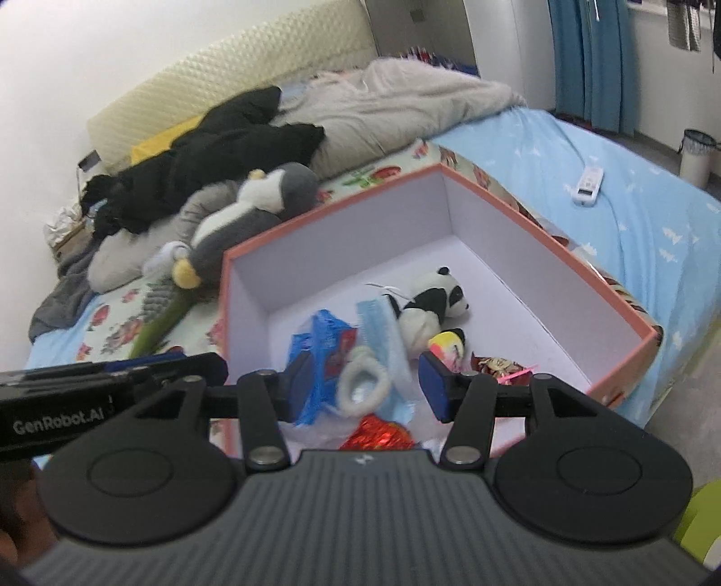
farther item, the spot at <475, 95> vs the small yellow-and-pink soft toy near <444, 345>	spot at <475, 95>
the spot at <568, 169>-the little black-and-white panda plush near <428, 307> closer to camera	little black-and-white panda plush near <428, 307>
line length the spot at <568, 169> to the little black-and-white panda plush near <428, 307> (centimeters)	45.6
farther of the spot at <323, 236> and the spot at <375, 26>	spot at <375, 26>
